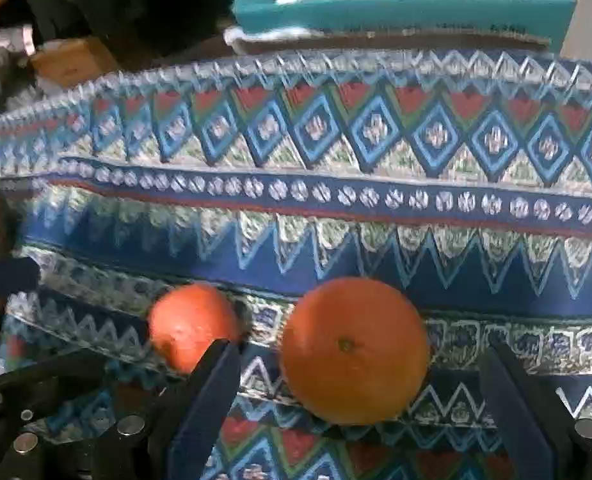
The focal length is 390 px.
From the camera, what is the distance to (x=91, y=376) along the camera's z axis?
5.08 inches

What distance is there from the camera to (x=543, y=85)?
20.1 cm

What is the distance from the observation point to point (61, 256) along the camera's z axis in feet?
0.844

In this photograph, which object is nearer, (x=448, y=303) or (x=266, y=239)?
(x=448, y=303)

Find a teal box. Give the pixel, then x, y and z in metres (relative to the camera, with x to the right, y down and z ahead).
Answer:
(408, 6), at (0.097, -0.222, 0.315)

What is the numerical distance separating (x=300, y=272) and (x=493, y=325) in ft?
0.364

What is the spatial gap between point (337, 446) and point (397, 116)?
0.192 m

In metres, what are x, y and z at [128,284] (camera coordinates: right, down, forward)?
(-0.113, 0.029, 0.247)

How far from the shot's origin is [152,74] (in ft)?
0.983

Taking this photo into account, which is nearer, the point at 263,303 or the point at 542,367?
the point at 542,367

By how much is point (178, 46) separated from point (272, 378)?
0.788 meters

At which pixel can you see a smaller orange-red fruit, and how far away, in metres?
(191,325), 0.188 metres

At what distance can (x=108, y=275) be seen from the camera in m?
0.251

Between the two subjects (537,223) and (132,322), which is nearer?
(537,223)

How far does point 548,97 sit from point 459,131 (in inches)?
2.59

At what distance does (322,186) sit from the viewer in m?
0.235

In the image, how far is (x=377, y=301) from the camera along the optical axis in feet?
0.526

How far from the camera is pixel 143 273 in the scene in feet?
0.814

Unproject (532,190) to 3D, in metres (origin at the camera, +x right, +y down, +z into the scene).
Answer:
(0.135, -0.030, 0.198)
